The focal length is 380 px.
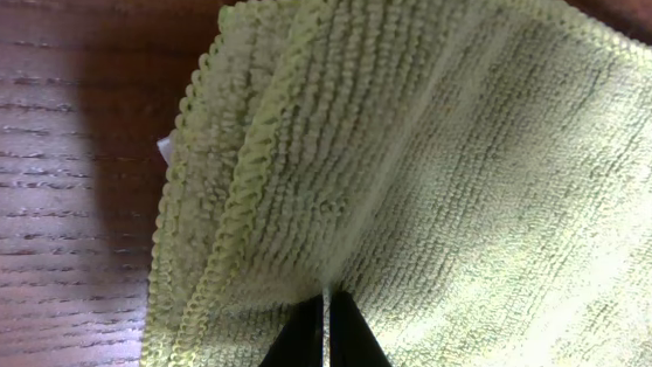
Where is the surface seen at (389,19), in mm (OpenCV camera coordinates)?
(12, -30, 70)

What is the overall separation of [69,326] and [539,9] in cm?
12.1

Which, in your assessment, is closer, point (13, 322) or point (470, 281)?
point (13, 322)

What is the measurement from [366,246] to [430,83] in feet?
0.137

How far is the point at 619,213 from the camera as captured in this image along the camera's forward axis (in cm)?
12.5

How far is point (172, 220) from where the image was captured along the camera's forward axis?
0.241 ft

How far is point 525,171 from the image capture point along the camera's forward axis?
103 millimetres

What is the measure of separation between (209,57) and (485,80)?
61 mm

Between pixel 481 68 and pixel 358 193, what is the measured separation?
3.9 cm

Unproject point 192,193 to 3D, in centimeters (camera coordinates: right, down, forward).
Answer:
(-2.6, 0.2, 7.3)

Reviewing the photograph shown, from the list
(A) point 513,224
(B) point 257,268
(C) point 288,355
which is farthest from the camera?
(A) point 513,224

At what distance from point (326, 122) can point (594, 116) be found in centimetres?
7.8

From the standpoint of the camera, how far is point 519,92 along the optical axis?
92 mm

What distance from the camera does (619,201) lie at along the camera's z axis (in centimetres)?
12.3

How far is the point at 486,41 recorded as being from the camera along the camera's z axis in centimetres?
8.1

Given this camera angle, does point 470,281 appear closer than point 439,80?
No

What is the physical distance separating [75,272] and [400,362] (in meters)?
0.093

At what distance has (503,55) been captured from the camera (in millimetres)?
85

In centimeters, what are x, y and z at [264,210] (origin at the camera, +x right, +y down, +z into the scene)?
(-1.3, 0.6, 7.8)

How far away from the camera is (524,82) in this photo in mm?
91

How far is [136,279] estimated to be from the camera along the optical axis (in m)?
0.078

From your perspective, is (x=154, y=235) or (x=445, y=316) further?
(x=445, y=316)

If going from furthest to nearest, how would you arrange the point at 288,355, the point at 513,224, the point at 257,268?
1. the point at 513,224
2. the point at 257,268
3. the point at 288,355
